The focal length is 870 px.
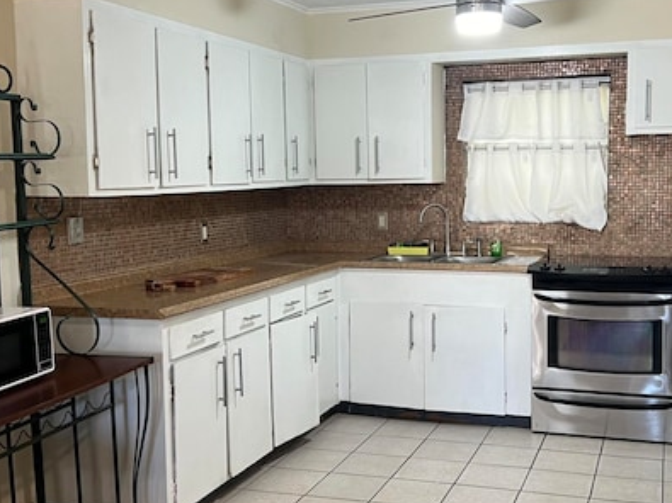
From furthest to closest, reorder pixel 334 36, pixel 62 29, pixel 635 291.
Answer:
pixel 334 36 > pixel 635 291 > pixel 62 29

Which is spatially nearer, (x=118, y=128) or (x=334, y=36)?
(x=118, y=128)

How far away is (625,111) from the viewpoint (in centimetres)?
470

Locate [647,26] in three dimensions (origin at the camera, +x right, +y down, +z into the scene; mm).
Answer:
(1623, -1177, 4396)

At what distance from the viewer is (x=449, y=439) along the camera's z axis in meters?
4.49

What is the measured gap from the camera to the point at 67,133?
334 centimetres

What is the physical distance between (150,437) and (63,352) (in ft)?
1.67

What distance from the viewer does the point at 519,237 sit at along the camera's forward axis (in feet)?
16.7

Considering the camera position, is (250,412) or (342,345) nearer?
(250,412)

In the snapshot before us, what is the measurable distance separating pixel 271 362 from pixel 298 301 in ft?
1.33

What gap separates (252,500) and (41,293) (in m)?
1.23

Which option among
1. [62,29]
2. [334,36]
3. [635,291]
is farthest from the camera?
[334,36]

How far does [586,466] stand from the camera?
13.2 ft

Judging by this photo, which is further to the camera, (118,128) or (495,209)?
(495,209)

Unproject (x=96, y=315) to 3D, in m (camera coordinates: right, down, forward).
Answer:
(-0.91, 0.24, 3.38)

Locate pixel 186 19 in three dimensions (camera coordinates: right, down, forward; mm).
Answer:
(-669, -1043, 3931)

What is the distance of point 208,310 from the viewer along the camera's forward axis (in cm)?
356

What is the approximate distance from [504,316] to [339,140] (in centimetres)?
143

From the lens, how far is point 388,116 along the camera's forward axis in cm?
495

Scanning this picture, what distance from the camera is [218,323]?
3.62 m

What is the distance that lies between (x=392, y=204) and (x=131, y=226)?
69.8 inches

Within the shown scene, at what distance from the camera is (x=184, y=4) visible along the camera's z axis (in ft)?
12.8

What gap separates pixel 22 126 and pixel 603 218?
3.09 meters
